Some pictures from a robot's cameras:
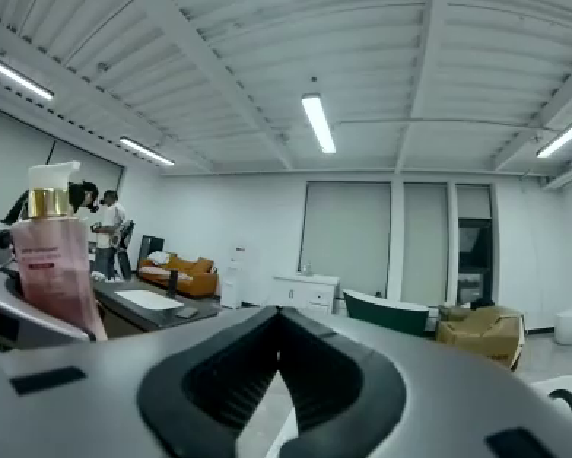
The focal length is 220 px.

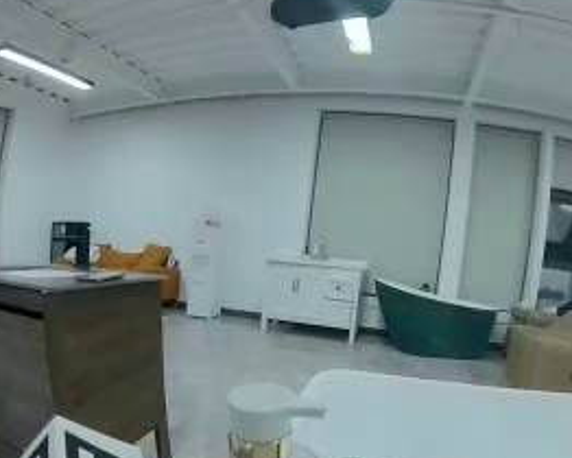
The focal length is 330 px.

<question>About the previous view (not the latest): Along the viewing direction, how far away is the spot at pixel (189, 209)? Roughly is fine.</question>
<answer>Roughly 4.8 m from the viewpoint.</answer>
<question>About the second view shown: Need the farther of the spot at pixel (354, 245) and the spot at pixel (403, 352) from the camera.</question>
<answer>The spot at pixel (354, 245).</answer>
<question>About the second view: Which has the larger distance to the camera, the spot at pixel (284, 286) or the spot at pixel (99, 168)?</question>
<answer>Farther: the spot at pixel (99, 168)</answer>
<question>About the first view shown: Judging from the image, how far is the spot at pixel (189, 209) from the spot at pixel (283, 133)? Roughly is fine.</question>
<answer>Close to 3.1 m.</answer>
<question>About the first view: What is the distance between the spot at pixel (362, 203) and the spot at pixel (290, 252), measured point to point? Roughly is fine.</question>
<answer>Close to 1.5 m.</answer>
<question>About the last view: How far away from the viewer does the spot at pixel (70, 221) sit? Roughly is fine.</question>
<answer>About 5.0 m from the camera.</answer>
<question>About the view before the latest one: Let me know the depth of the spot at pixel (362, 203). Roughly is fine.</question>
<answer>That's 3.7 m.</answer>
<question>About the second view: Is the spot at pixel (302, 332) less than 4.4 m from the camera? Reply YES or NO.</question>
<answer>YES</answer>
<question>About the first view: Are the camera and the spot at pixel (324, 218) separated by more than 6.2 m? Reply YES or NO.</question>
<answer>NO</answer>
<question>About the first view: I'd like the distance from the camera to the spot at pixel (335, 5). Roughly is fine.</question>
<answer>Depth: 1.1 m.</answer>
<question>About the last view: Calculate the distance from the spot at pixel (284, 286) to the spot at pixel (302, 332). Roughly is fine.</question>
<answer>Straight line: 0.5 m.</answer>
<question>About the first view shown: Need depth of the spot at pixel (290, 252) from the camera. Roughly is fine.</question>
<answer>The spot at pixel (290, 252) sits about 3.9 m away.</answer>
